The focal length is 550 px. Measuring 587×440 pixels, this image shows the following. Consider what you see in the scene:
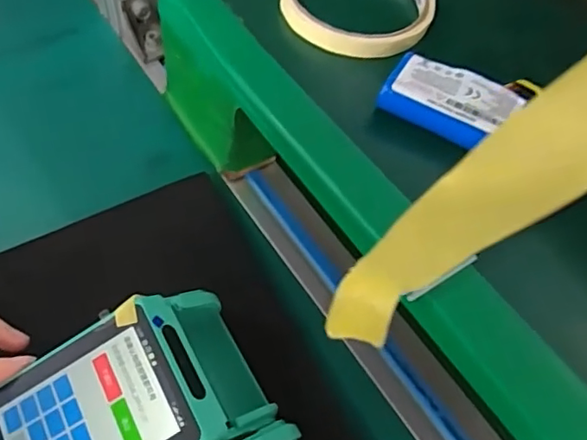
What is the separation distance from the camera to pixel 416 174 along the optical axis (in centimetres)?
31.0

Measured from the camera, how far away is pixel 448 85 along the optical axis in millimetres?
275

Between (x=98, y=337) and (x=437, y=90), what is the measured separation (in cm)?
20.1

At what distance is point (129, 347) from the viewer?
0.813 ft

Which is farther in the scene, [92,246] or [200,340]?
[92,246]

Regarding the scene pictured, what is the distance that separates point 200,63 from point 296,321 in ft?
0.541

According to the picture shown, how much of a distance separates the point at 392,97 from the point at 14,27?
346 mm

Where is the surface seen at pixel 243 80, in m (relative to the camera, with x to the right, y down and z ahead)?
(-0.028, -0.075, 0.290)

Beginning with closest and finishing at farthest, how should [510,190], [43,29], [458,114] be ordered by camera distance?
1. [510,190]
2. [458,114]
3. [43,29]

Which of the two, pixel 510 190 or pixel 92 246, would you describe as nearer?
pixel 510 190

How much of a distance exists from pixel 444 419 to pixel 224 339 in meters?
0.129

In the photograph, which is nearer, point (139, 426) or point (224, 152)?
point (139, 426)

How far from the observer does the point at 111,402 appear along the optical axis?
0.239m

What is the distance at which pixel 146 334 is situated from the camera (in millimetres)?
248

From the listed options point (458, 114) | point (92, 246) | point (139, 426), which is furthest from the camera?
point (92, 246)

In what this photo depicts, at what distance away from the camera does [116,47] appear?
1.414 feet

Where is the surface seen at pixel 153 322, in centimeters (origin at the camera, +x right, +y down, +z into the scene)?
(-6.5, 4.7, 24.9)

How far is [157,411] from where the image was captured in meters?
0.236

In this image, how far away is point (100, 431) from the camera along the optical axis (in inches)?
9.24

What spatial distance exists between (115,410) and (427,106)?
0.202m

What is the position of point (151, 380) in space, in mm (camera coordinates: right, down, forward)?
(-64, 72, 241)

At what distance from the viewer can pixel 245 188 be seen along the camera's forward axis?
1.255ft

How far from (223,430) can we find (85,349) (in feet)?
0.248
